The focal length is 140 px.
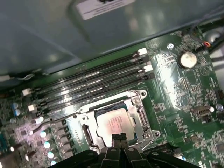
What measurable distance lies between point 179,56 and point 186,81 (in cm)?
3.4

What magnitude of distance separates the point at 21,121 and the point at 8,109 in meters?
0.02

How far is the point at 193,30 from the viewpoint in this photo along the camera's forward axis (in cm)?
17.5

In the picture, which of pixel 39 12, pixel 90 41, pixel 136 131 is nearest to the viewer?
pixel 39 12

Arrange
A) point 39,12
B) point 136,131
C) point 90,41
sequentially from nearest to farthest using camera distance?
1. point 39,12
2. point 90,41
3. point 136,131

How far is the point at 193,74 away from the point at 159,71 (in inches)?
1.70

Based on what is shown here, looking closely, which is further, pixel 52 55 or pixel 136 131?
pixel 136 131

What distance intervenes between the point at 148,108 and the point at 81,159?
111mm

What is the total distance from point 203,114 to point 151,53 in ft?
0.32

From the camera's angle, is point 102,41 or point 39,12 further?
point 102,41

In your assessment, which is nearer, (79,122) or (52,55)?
(52,55)

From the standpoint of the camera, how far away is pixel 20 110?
7.08 inches

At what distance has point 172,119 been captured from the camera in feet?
0.59

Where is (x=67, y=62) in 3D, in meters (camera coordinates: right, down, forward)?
(-0.053, -0.028, 0.167)

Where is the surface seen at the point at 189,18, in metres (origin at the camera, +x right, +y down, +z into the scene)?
(0.085, -0.072, 0.149)

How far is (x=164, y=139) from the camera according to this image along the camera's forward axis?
181mm

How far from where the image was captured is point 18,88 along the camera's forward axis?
0.603 feet

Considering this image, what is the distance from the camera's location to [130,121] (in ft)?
0.57

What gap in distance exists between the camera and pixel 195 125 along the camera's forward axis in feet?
0.59

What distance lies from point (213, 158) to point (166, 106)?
9.2 cm

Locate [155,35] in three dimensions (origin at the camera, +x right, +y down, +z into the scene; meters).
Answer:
(0.055, -0.062, 0.171)

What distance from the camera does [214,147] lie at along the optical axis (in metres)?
0.18

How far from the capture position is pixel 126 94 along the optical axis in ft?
0.58
